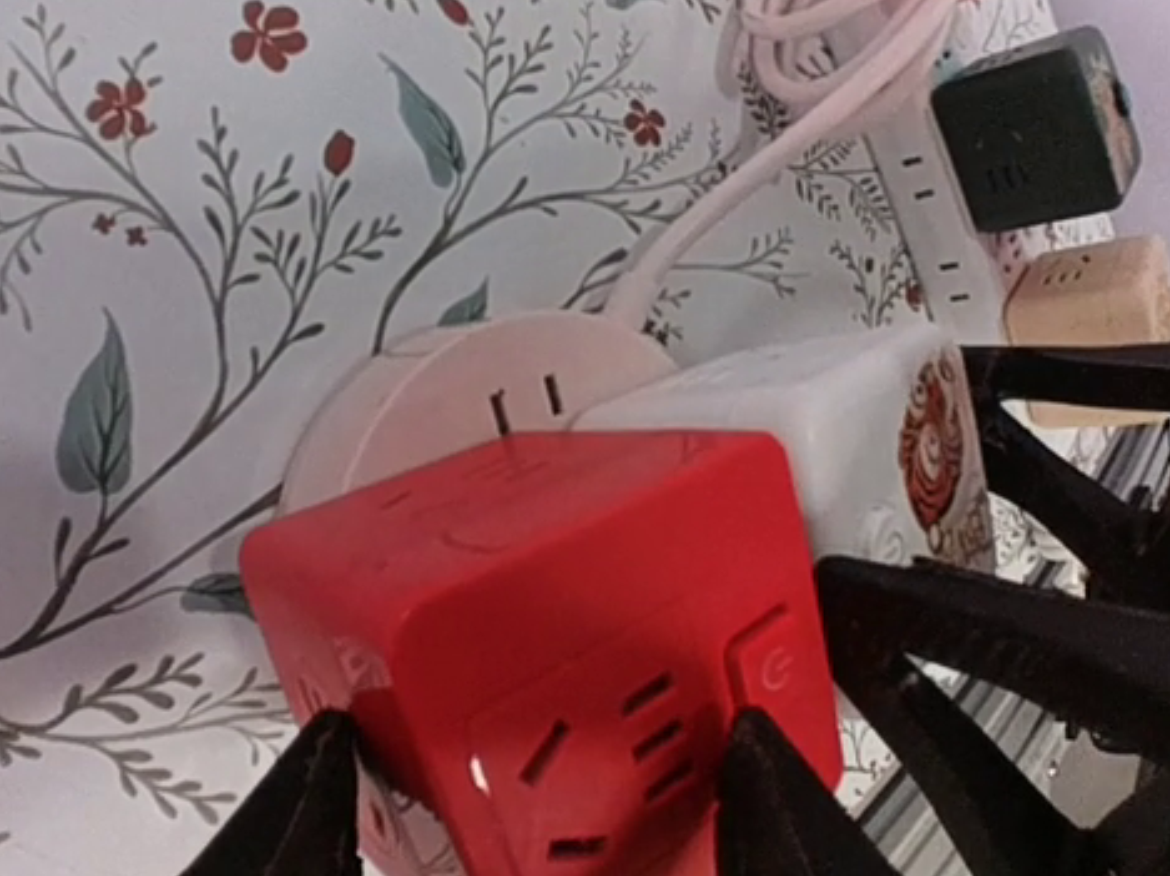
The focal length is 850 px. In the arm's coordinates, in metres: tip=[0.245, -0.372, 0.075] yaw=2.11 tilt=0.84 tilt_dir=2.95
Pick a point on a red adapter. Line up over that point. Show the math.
Red adapter: at (540, 615)
Where the gripper would land: (538, 755)
Error right in the image ≈ -0.008 m
Error up in the image ≈ 0.020 m
Image right, in the arm's axes = (cos(yaw), sin(yaw)) = (cos(2.11), sin(2.11)) = (-0.513, 0.858)
Image up, in the arm's axes = (-sin(yaw), cos(yaw)) = (-0.858, -0.513)
Move = error right × image right + error up × image up = -0.008 × (-0.513, 0.858) + 0.020 × (-0.858, -0.513) = (-0.013, -0.017) m
Goal = tip + move = (0.245, -0.372) + (-0.013, -0.017) = (0.232, -0.389) m
Distance to move = √((-0.013)² + (-0.017)²) = 0.021 m
Already lined up (within 0.02 m)? 0.021 ≥ 0.02, so no
